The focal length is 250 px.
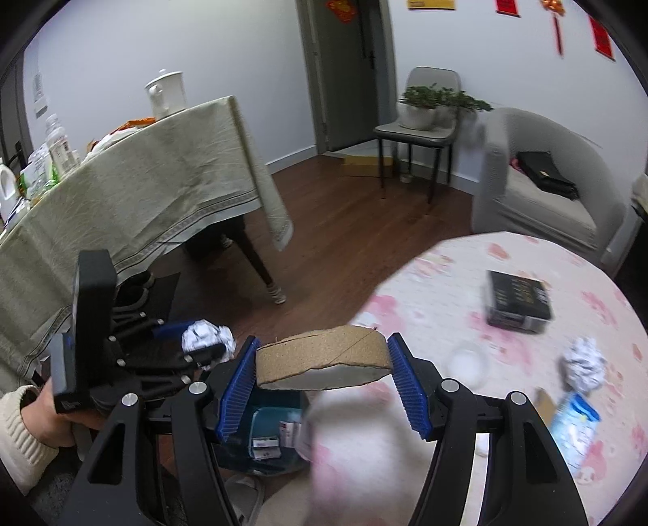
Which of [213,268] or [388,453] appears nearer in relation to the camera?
[388,453]

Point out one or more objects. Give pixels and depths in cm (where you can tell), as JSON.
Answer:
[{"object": "clear lid", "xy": [469, 359]}, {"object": "bin", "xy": [276, 420], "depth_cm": 59.5}, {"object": "pink table", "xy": [506, 316], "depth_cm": 17.6}, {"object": "beige cloth", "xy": [133, 194], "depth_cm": 37.3}, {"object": "grey armchair", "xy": [538, 178]}, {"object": "light blue wrapper", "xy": [575, 425]}]

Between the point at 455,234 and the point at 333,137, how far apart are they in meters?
1.676

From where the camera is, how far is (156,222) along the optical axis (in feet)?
1.430

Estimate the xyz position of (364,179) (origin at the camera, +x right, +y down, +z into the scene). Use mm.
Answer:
(286, -655, 1642)

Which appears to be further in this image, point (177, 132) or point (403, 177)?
point (403, 177)

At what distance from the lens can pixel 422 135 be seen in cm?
102.2

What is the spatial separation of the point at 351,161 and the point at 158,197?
1.561 meters

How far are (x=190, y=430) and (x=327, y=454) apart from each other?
0.124 meters

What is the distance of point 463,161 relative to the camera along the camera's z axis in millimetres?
1309

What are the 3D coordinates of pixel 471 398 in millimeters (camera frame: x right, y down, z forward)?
(47, 40, 62)

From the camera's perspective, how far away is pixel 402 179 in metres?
1.569

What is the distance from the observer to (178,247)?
1.324 metres

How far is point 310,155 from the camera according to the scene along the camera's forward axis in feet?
7.084

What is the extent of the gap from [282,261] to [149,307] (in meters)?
0.698

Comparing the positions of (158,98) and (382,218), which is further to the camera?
(382,218)

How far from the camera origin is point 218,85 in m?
1.255

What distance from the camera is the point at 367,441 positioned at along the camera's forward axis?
14.0 cm
